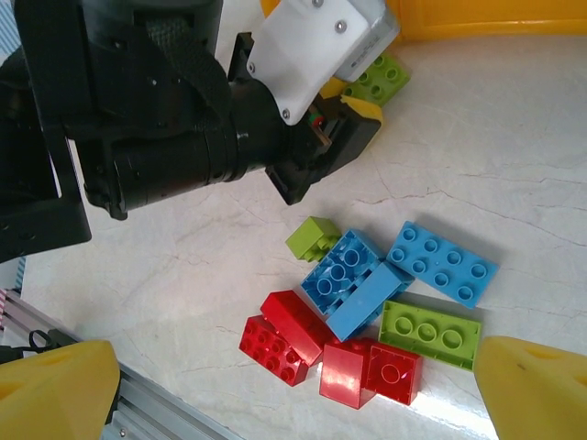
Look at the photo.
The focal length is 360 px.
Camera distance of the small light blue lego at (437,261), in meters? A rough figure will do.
0.24
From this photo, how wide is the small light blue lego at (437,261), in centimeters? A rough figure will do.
3
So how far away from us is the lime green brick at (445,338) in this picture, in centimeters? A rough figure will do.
24
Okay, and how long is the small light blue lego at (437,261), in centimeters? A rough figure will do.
6
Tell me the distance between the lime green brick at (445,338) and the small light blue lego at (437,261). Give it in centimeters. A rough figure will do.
5
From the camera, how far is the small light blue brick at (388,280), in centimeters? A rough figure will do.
24
